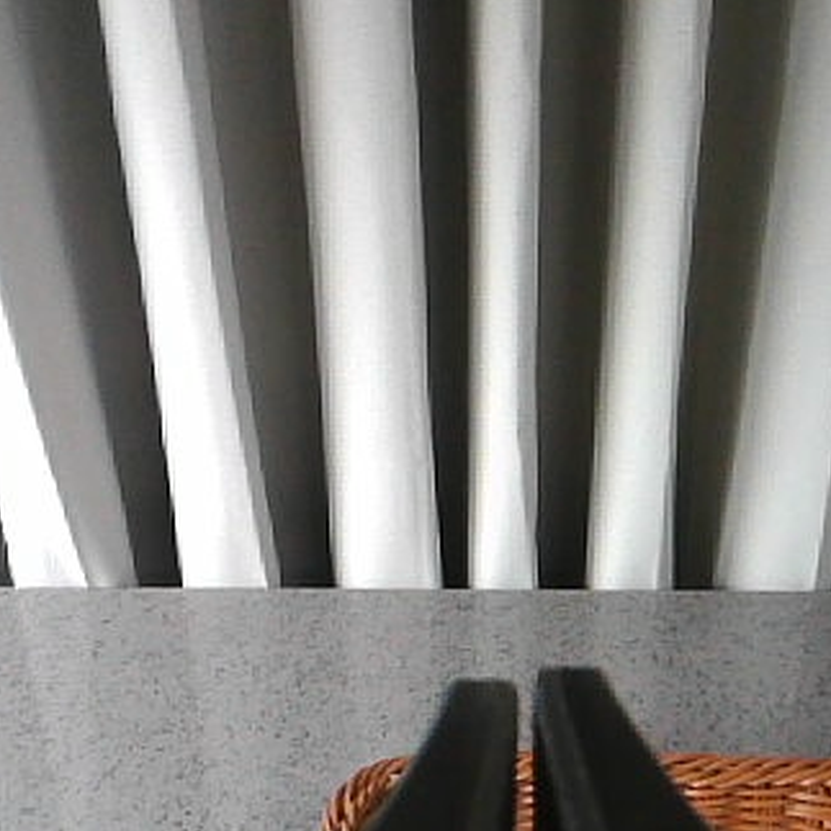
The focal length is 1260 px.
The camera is 43 centimeters above the table.
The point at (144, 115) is 28 centimeters above the table.
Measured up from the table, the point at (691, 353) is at 14 centimeters.
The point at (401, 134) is 27 centimeters above the table.
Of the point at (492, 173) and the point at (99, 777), the point at (99, 777) is lower.
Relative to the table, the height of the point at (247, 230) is 21 centimeters.
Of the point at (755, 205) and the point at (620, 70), the point at (620, 70) is higher.
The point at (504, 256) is 21 centimeters above the table.
